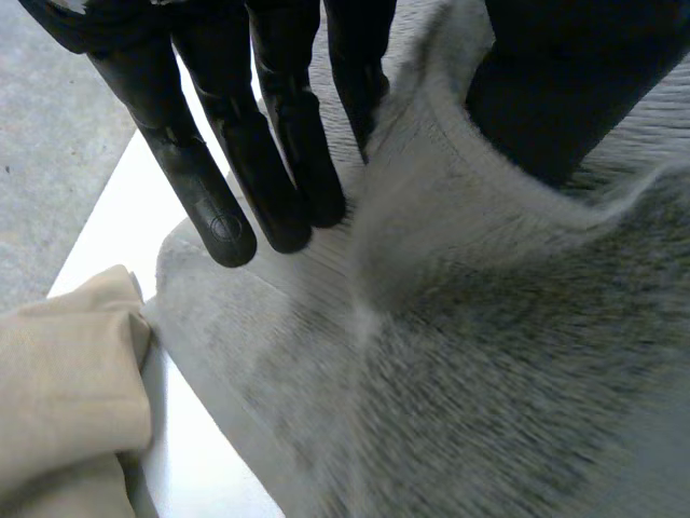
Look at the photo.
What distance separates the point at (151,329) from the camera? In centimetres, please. 26.9 cm
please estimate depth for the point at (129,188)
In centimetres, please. 47.0 cm
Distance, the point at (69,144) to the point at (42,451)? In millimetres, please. 471 mm
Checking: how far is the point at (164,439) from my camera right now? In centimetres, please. 21.9 cm
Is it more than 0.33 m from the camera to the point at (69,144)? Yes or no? yes
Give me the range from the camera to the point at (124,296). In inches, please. 12.1 in
